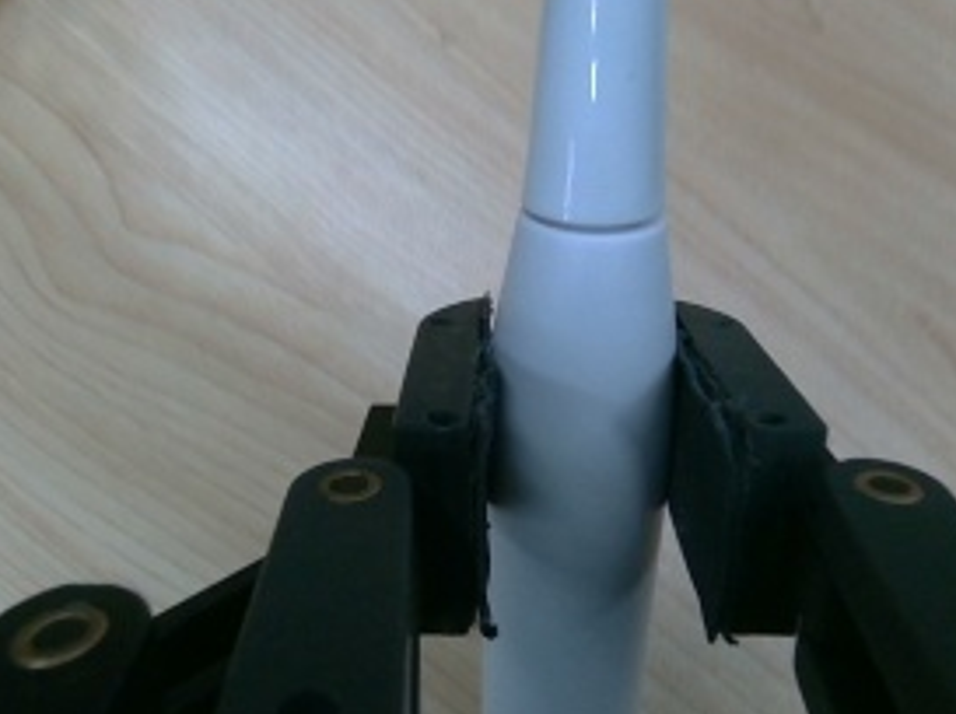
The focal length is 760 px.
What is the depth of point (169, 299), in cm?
20.5
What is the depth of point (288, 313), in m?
0.20
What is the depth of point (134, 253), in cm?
20.7
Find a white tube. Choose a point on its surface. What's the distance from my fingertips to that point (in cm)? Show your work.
Where the fingertips would meet: at (570, 358), depth ≈ 11.2 cm
White tube: at (586, 320), depth ≈ 8.3 cm
Ahead = object depth − fingertip depth = 8.3 − 11.2 = -2.9 cm
Right of the fingertips ≈ -0.1 cm
Down from the fingertips ≈ -0.6 cm
Straight-line distance = √(ahead² + right² + down²) = √((-2.9)² + (-0.1)² + (-0.6)²) = 3.0 cm
